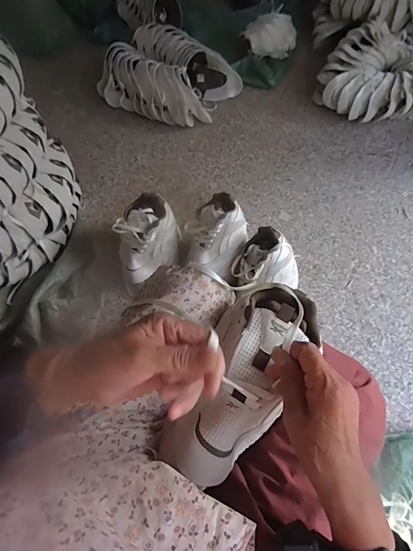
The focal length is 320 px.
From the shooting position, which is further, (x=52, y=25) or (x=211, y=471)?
(x=52, y=25)

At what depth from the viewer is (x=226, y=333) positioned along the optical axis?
0.375m

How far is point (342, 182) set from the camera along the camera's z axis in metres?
1.087

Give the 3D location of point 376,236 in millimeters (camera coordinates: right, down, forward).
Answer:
(528, -122, 995)

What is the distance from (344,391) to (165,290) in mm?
235

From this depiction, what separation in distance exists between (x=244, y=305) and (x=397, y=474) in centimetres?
59.1

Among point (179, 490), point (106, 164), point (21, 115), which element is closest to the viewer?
point (179, 490)

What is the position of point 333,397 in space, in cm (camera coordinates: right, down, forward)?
(10.8, 10.3, 27.3)

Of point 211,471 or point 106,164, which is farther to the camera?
point 106,164

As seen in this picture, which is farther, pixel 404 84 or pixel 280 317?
pixel 404 84

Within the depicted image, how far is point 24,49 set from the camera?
1190mm

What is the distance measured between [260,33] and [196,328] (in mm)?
1434

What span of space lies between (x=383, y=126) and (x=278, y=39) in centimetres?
56.6

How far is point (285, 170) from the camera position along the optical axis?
1104 millimetres

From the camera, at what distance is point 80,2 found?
4.345 ft

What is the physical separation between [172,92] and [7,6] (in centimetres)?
63.2

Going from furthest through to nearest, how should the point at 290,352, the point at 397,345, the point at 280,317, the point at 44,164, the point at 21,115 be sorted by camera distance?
the point at 397,345 > the point at 44,164 > the point at 21,115 > the point at 280,317 > the point at 290,352

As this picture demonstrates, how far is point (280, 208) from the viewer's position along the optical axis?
1032mm

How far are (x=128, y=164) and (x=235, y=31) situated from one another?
0.965m

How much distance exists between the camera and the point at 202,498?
0.278m

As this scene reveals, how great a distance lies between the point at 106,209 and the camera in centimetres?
101.9

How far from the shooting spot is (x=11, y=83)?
614mm

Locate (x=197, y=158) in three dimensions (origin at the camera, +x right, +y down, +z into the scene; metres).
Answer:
(-0.031, -0.412, 1.120)
